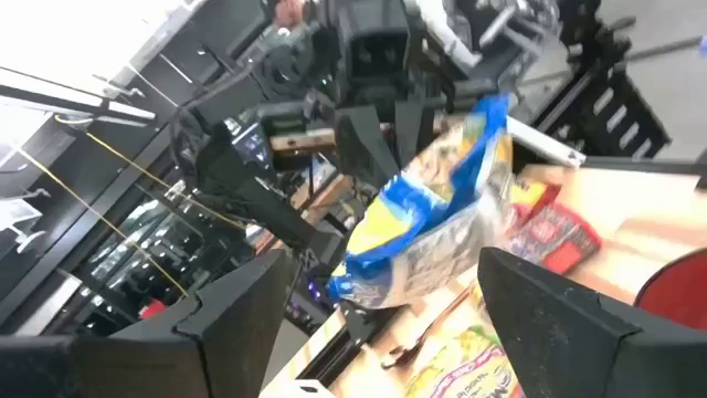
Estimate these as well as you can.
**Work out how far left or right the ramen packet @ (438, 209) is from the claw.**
Right by 25 millimeters

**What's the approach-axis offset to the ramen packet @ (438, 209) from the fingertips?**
46 millimeters

